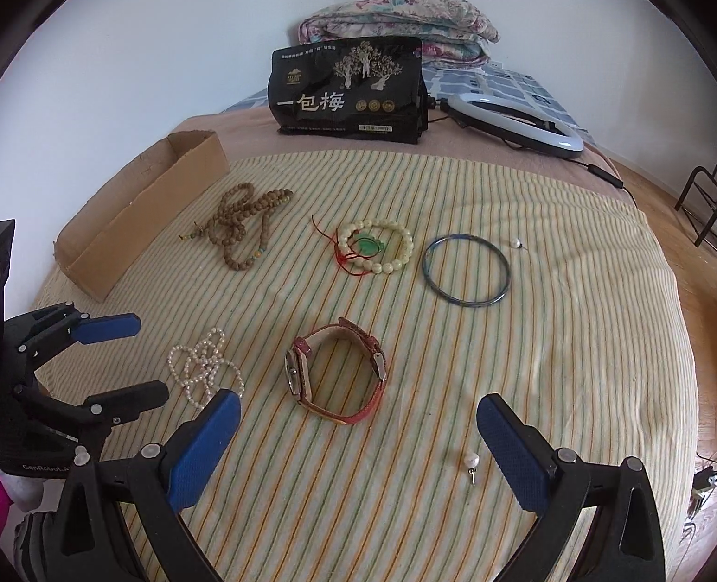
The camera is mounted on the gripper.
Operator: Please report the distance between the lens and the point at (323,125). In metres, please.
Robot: 0.37 m
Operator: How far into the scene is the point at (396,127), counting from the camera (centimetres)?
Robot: 33 cm
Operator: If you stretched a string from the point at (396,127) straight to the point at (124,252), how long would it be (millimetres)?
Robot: 368 mm
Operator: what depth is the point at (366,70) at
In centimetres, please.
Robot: 30 cm
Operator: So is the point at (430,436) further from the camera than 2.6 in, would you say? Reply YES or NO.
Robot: YES
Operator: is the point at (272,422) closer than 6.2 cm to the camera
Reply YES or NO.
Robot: NO
